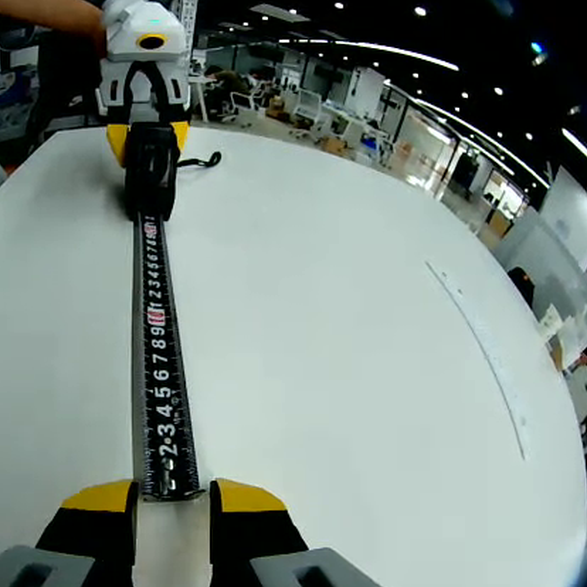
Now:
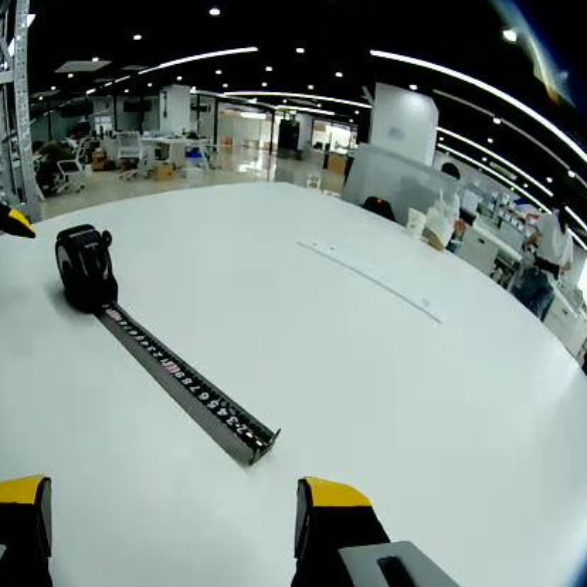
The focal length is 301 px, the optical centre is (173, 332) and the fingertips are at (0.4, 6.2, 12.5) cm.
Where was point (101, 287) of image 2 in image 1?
[148, 193]
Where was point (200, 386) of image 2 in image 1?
[168, 359]
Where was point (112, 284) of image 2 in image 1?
[167, 195]
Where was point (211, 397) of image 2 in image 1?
[168, 383]
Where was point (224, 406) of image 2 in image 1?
[173, 404]
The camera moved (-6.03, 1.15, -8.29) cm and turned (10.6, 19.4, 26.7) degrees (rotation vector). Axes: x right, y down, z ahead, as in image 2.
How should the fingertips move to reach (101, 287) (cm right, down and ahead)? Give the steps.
In image 1: (148, 193)
Lens distortion: small
With the camera's turn undone = (148, 193) rotated by (-10.6, -19.4, -26.7) degrees = (-7, 293)
Shift in x = -7 - 101 = -108 px
Pixels from centre = -7 - 173 = -180 px
Depth = (focal length * move right - pixels from centre * move ahead) / shift = (301 * (-6.03) - (-180) * (-8.29)) / (-108) = (-1815.03 - 1492.2) / (-108) = -3307.23 / (-108) = 30.6 cm
Right of the camera: about -7.6 cm
Down from the camera: about -4.7 cm
Offset = (right, down, depth) - fingertips = (-7.6, -4.7, 30.6) - (0.4, 6.2, 12.5) = (-8.0, -10.9, 18.1) cm
Between the fingers? no
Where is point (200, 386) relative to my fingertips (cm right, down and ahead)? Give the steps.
In image 1: (168, 359)
Lens distortion: small
With the camera's turn undone = (168, 359) rotated by (-10.6, -19.4, -26.7) degrees = (91, 443)
Shift in x = 91 - 200 = -109 px
Pixels from centre = 91 - 173 = -82 px
Depth = (focal length * move right - pixels from centre * move ahead) / shift = (301 * (-6.03) - (-82) * (-8.29)) / (-109) = (-1815.03 - 679.78) / (-109) = -2494.81 / (-109) = 22.9 cm
Right of the camera = (x - centre x) * depth / focal length = (200 - 173) * 22.9 / 301 = 2.1 cm
Down from the camera = (y - centre y) * depth / focal length = (386 - 332) * 22.9 / 301 = 4.1 cm
Offset = (right, down, depth) - fingertips = (2.1, 4.1, 22.9) - (0.4, 6.2, 12.5) = (1.7, -2.1, 10.4) cm
Between the fingers? no
